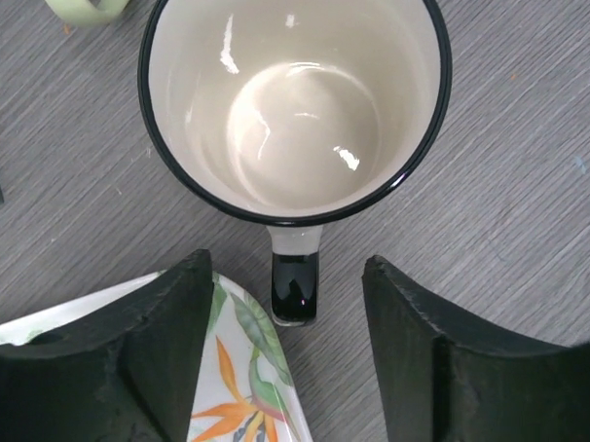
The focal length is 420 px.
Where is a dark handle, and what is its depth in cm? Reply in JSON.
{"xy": [293, 269], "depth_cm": 12.7}
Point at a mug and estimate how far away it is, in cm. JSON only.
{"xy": [293, 67], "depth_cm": 15.5}
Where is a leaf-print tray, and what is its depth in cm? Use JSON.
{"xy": [247, 410], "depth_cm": 20.2}
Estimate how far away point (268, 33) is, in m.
0.14
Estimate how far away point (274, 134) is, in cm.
16.8
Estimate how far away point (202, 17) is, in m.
0.12
